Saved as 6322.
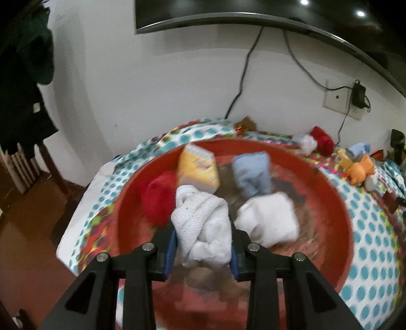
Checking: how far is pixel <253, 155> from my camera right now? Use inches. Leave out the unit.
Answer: 10.0
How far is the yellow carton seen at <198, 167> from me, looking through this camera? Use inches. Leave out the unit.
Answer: 8.9
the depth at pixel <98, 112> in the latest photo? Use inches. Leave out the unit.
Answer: 21.4
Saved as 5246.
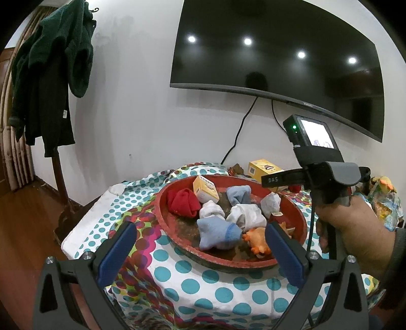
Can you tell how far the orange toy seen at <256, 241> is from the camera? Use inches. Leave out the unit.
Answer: 8.7
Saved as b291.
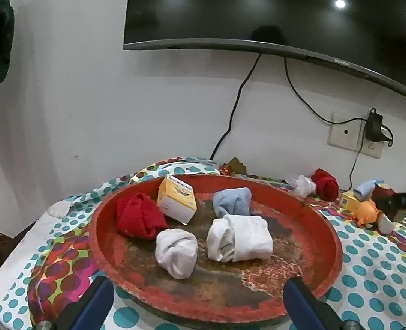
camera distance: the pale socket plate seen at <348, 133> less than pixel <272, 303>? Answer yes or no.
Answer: No
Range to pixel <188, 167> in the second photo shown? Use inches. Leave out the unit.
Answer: 21.7
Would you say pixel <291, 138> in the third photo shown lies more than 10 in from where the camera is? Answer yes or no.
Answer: Yes
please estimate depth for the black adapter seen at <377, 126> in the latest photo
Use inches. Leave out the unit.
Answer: 17.5
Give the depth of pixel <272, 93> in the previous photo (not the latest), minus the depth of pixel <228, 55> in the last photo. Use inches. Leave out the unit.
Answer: -5.0
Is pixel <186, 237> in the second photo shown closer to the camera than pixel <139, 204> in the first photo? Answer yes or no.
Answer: No
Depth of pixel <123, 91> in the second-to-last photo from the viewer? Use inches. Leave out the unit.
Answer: 24.4
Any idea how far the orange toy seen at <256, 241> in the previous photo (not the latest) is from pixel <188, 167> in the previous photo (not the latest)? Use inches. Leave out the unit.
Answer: 14.9
